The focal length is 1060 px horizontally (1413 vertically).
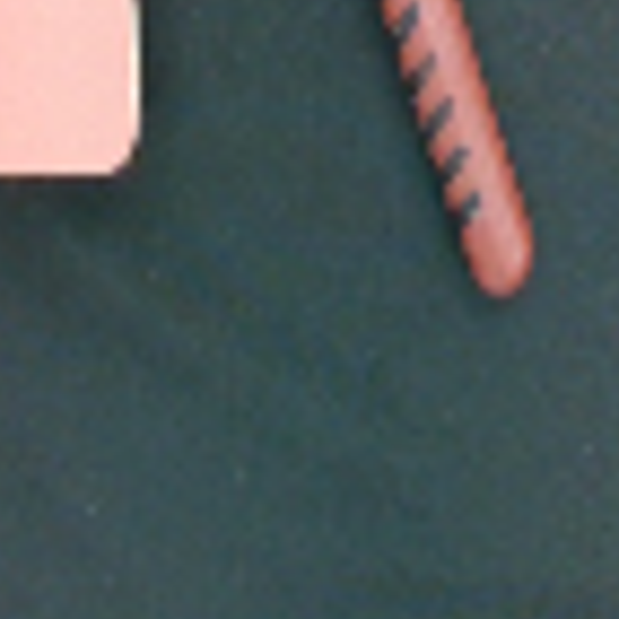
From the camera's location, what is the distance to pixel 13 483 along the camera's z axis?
33.0 cm

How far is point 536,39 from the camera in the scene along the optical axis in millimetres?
312

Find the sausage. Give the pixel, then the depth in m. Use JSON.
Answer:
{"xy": [440, 56], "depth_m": 0.299}

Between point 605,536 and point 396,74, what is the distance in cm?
13.6

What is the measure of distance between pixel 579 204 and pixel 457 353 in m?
0.050

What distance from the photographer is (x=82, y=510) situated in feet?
1.096

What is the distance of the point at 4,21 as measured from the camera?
259 millimetres

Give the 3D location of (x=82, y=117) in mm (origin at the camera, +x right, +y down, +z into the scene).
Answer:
(-57, -36, 269)

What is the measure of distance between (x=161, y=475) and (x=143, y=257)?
5.4 cm

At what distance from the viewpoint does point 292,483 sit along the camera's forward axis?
0.338m

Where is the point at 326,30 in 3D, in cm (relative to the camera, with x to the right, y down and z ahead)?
(0.5, -5.9, 30.5)

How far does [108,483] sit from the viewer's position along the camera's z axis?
332 mm

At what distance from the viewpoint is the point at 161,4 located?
11.76 inches

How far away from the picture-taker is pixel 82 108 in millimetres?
268

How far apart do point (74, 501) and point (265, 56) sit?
4.74 inches
